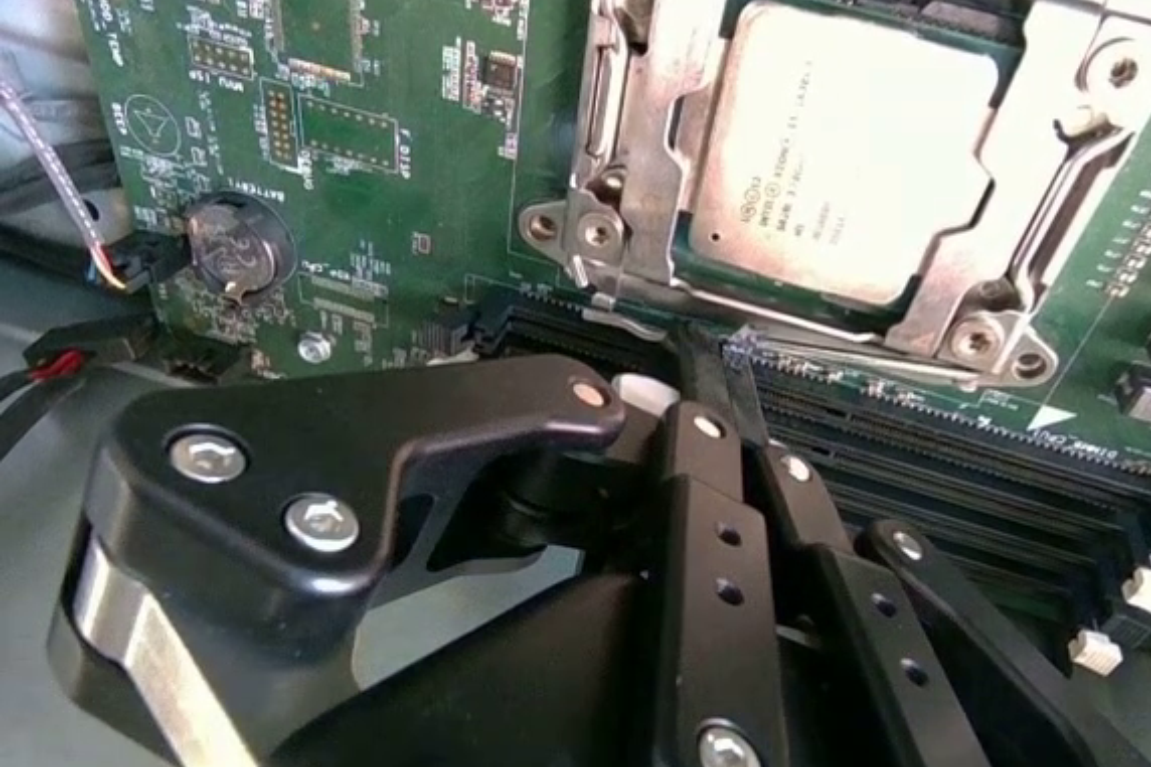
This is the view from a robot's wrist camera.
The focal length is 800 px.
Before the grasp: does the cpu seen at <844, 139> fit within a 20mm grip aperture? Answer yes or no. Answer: no
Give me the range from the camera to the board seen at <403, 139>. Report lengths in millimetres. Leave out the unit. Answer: 149
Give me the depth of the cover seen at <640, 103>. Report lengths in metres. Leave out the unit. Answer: 0.128
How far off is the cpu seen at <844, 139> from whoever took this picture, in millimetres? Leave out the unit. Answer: 122
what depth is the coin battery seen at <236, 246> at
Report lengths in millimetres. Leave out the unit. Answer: 166
